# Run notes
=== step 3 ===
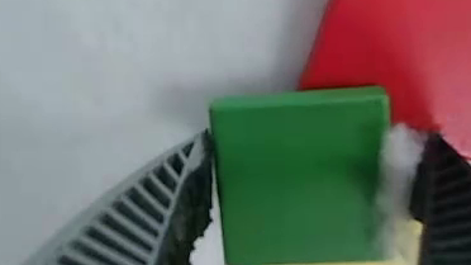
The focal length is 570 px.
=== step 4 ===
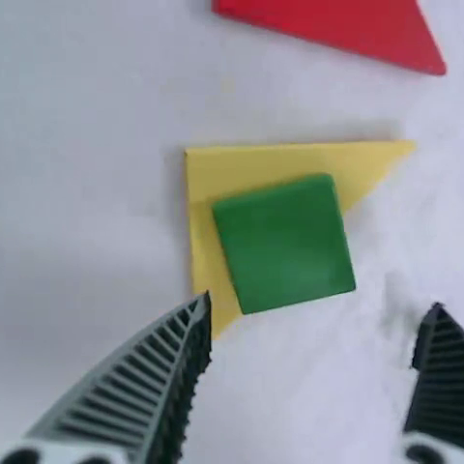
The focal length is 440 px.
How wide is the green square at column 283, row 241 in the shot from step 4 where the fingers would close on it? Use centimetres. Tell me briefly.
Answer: Best guess: 3.8 centimetres.
